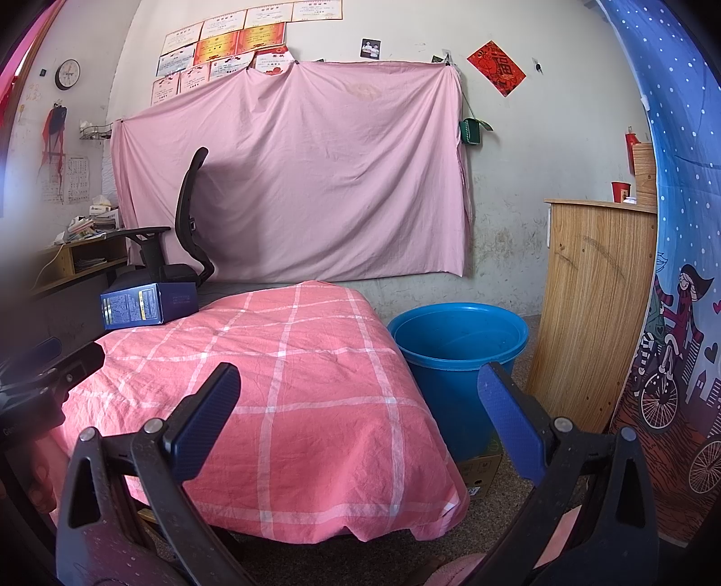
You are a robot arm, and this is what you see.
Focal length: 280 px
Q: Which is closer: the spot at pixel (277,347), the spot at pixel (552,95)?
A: the spot at pixel (277,347)
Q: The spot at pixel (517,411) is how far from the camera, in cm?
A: roughly 7.3 centimeters
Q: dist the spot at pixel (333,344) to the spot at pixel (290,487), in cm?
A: roughly 19.7 centimeters
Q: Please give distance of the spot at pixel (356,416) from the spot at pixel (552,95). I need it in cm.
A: roughly 214.7 centimeters
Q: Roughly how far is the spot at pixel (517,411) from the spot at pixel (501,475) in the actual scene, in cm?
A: roughly 75.7 centimeters
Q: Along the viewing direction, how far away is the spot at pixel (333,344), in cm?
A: roughly 33.5 centimeters
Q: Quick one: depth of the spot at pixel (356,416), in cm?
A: roughly 20.6 centimeters
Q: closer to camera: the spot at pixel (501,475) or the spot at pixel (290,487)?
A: the spot at pixel (290,487)
